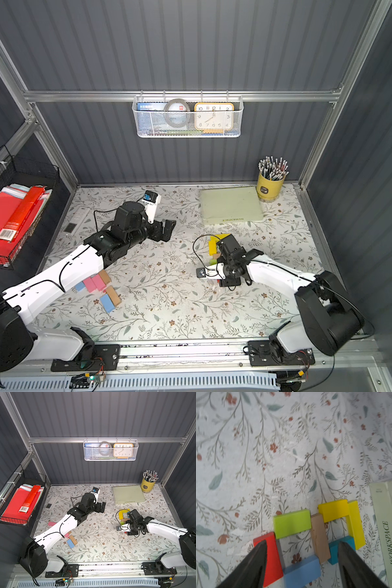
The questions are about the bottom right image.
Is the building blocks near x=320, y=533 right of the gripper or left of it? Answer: right
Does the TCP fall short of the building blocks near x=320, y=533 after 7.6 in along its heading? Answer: no
